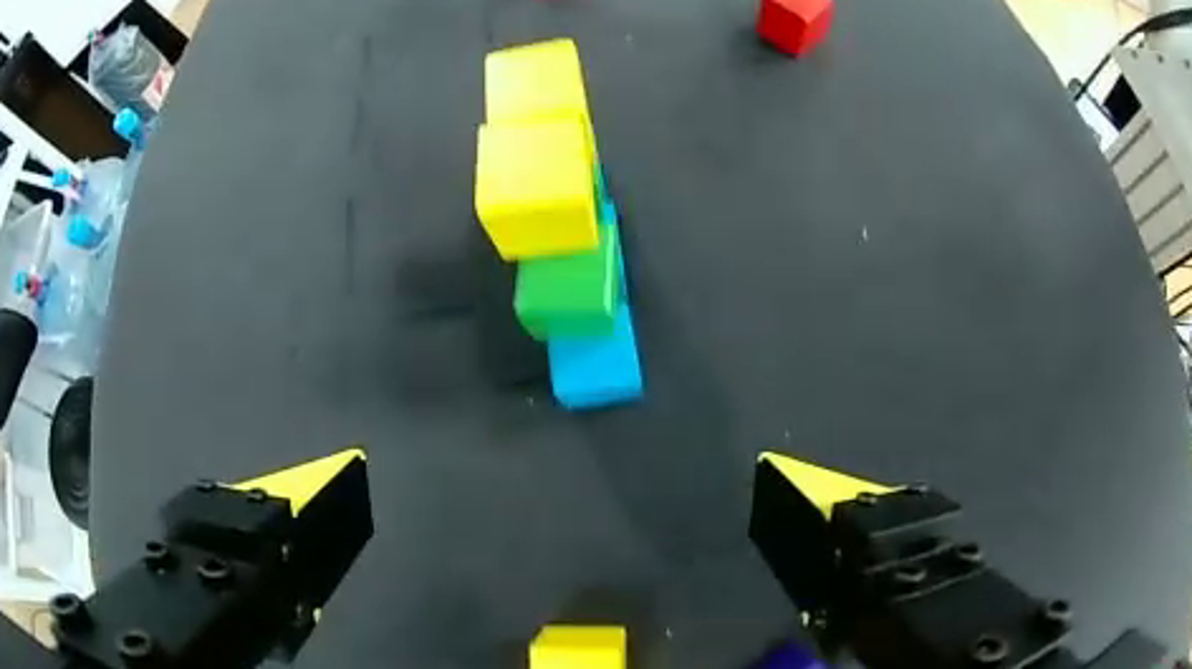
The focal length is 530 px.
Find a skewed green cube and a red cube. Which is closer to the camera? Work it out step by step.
Skewed green cube: pixel (569, 294), depth ≈ 16.0 cm
Red cube: pixel (794, 13), depth ≈ 23.3 cm
Compare the depths: 16.0 < 23.3
Closer: skewed green cube
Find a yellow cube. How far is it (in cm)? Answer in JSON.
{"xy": [574, 660], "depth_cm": 14.0}
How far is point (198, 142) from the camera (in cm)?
31.5
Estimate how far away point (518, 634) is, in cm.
17.1
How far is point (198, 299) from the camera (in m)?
0.258
